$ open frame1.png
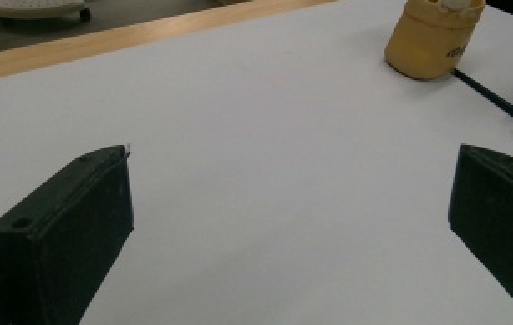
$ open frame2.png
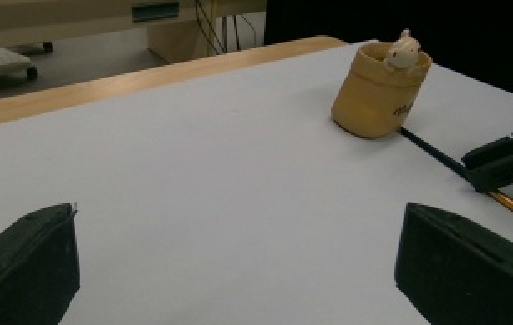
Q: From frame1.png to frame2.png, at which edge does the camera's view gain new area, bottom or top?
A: top
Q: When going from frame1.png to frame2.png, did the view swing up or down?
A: up
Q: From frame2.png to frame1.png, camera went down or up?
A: down
